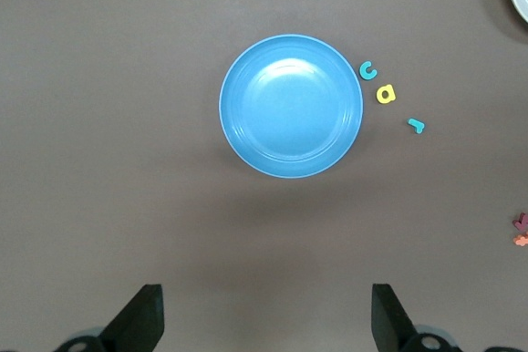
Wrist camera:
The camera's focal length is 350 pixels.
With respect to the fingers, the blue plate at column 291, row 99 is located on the right.
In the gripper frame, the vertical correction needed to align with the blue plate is 11.5 centimeters up.
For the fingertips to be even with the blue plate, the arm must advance 35.0 centimeters.
